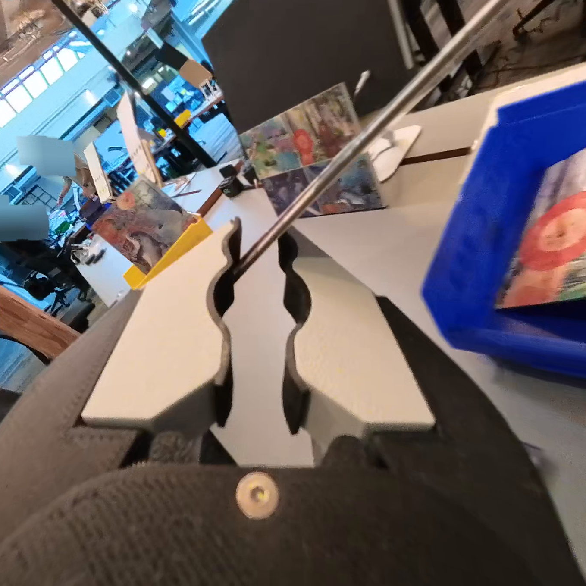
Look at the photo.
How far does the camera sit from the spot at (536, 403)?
33 cm
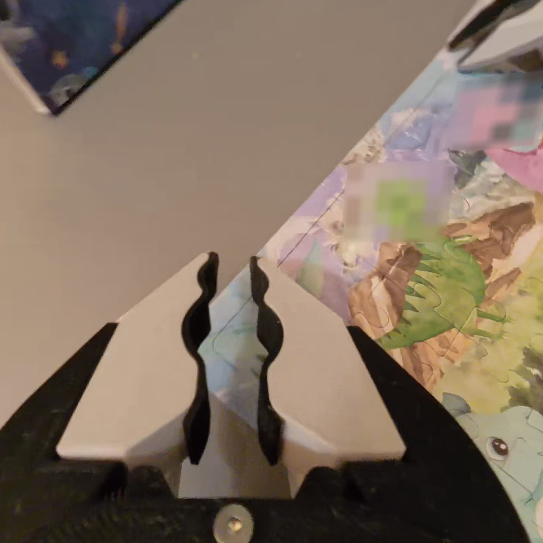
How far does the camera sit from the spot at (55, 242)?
17 cm
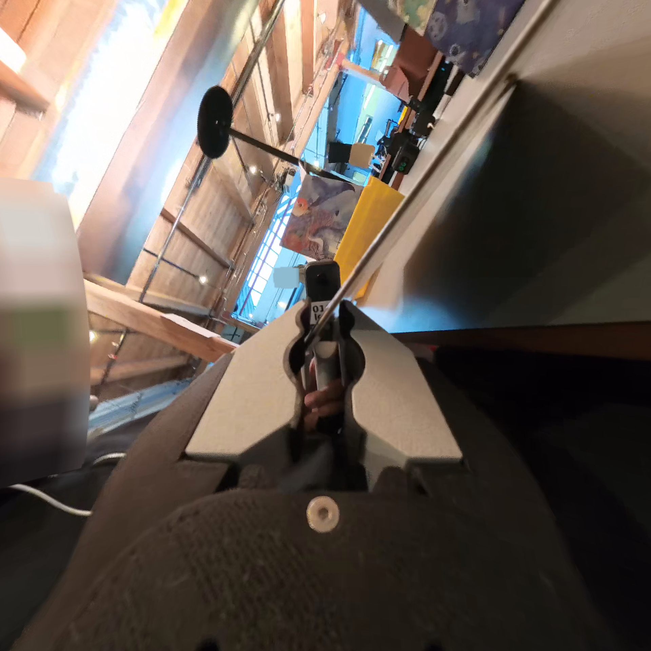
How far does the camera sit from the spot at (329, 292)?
35 cm
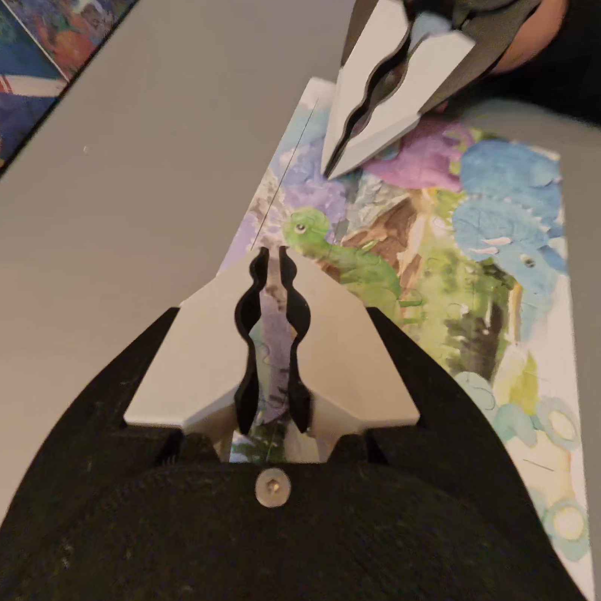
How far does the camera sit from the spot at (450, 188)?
23 cm
